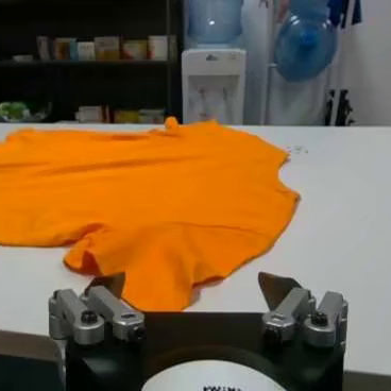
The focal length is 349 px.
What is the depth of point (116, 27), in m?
1.96
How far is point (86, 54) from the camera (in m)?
1.95
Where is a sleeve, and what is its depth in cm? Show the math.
Location: (162, 255)
Opposite edges: (70, 267), (237, 267)
Span in pixels = 237 − 70 = 167 px
True span ≈ 15.8 cm
Distance = focal length × true span / span in pixels = 349 × 15.8 / 167 = 33.0 cm
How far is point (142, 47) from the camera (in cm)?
188.5
